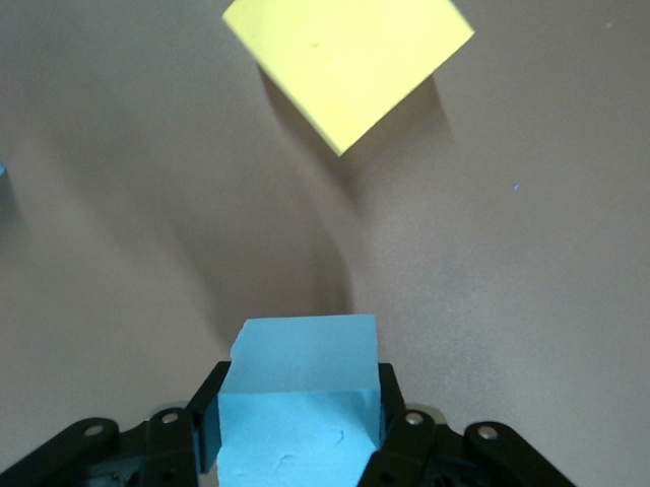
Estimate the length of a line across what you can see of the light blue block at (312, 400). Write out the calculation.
Actual size ≈ 5.3 cm
Edges: (218, 400), (379, 400)
Size in pixels = 379 - 218 = 161 px
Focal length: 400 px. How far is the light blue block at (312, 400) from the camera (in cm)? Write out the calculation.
Depth = focal length * actual size / size in pixels = 400 * 5.3 / 161 = 13.2 cm
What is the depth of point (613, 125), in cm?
19.1
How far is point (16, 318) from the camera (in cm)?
22.2
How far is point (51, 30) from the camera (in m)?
0.190
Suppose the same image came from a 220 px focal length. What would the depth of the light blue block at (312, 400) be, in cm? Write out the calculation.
Depth = focal length * actual size / size in pixels = 220 * 5.3 / 161 = 7.2 cm
